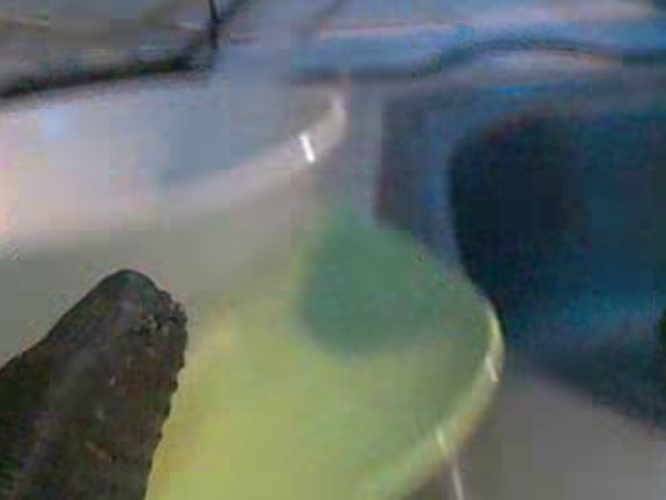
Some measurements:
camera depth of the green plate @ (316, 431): 19.3cm
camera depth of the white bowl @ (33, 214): 26.4cm
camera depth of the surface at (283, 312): 25.6cm
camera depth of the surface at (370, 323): 23.8cm
